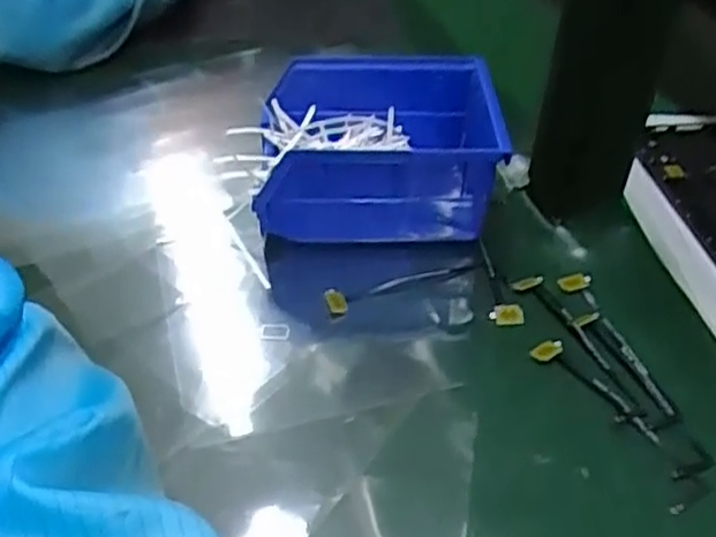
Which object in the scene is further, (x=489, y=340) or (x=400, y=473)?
(x=489, y=340)

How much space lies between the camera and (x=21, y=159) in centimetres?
67.7

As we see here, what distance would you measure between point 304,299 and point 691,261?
0.712ft

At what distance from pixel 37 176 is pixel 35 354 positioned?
1.423 ft

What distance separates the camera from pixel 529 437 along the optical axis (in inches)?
14.17

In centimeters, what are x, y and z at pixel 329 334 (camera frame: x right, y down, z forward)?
(-1.5, 3.5, 41.6)

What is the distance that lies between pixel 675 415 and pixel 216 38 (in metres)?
0.47

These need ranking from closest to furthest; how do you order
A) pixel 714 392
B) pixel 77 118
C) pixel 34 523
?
pixel 34 523
pixel 714 392
pixel 77 118

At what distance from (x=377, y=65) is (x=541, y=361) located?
0.20 meters

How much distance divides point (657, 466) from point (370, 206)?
0.20m

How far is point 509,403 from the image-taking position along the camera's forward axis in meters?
0.38

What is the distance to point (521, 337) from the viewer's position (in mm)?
409

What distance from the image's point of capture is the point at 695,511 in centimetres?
33.5

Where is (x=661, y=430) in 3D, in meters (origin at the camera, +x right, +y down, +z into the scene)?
(0.141, 0.075, 0.364)

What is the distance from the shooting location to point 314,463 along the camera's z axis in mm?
352

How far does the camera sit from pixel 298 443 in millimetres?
359

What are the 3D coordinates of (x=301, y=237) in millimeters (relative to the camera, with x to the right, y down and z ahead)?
(-33, -18, 456)

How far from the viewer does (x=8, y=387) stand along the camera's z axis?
10.59 inches

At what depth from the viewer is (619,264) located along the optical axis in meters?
0.44

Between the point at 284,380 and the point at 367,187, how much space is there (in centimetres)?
11.3

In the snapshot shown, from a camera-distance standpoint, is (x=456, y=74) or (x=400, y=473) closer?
(x=400, y=473)

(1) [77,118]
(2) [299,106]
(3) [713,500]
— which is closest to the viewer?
(3) [713,500]

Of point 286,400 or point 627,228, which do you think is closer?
point 286,400
